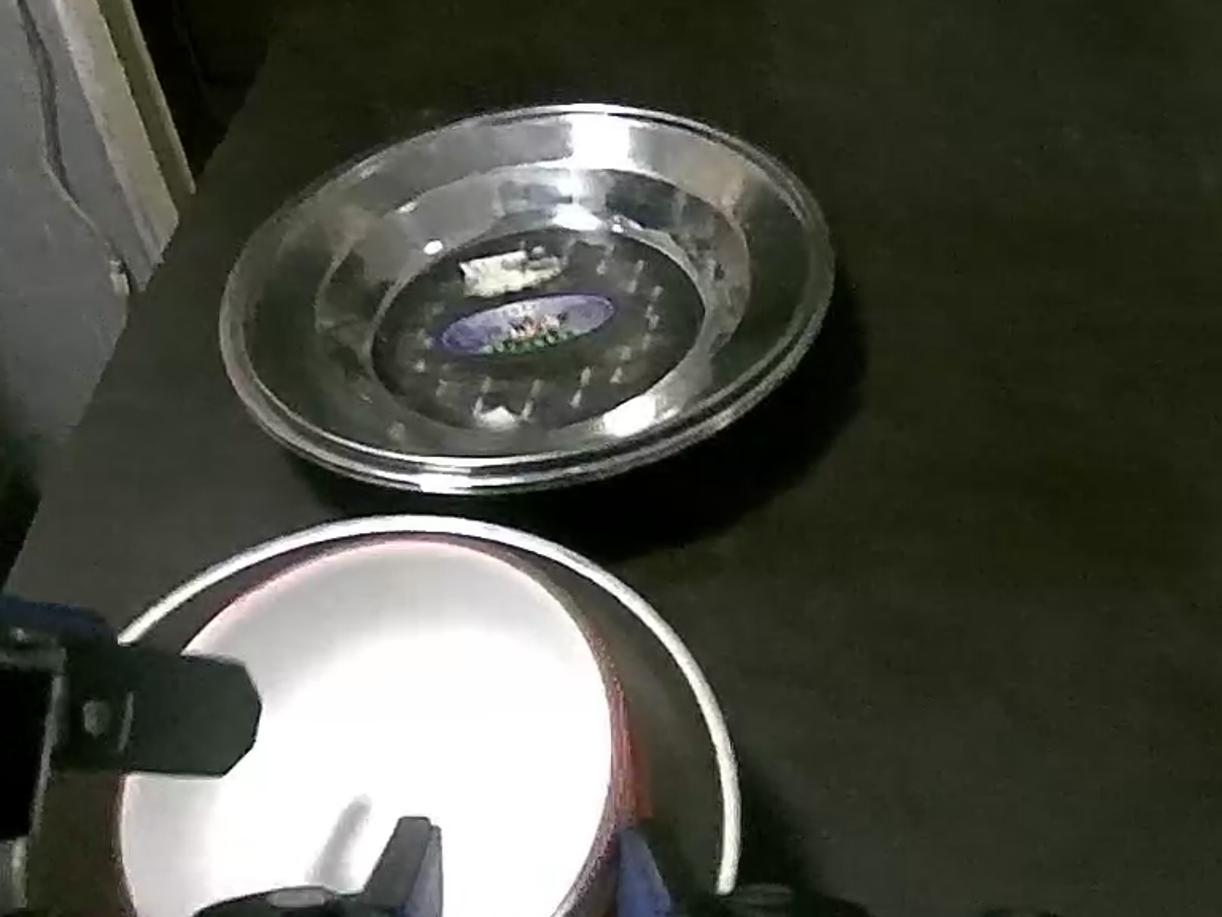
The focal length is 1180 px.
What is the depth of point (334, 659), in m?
0.19
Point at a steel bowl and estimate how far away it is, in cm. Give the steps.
Position in the image: (516, 300)
Edge pixels: (221, 349), (830, 248)
Size in pixels = √((830 − 221)² + (349 − 248)²) = 617 px
Physical size ≈ 16.5 cm
Distance = focal length × physical size ÷ size in pixels = 1180 × 16.5 ÷ 617 = 31.6 cm
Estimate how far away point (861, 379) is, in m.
0.31
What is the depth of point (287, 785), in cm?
18.4
